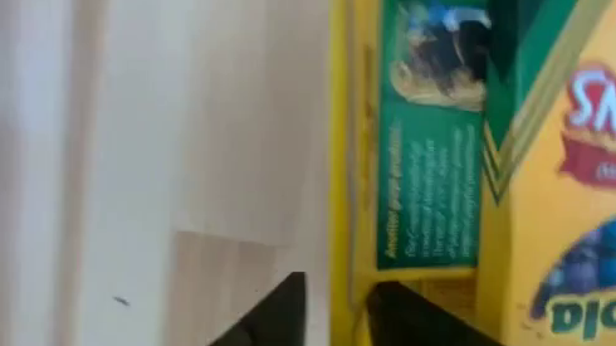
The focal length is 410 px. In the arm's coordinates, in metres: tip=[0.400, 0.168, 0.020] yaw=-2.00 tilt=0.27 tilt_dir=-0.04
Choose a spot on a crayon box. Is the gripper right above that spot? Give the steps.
Crayon box: pixel (590, 268)
Going straight down, the gripper lands at: (337, 288)
Error right in the image ~ 0.056 m
Error up in the image ~ 0.010 m
Image right, in the arm's axes = (cos(yaw), sin(yaw)) = (cos(-2.00), sin(-2.00)) = (-0.416, -0.909)
Image up, in the arm's axes = (-sin(yaw), cos(yaw)) = (0.909, -0.416)
Move = error right * image right + error up * image up = 0.056 * (-0.416, -0.909) + 0.010 * (0.909, -0.416) = (-0.014, -0.055) m
New position = tip + move = (0.400, 0.168) + (-0.014, -0.055) = (0.386, 0.113) m
Length of the move = sqrt((-0.014)**2 + (-0.055)**2) = 0.057 m
Lined up (within 0.02 m)? 0.057 >= 0.02, so no
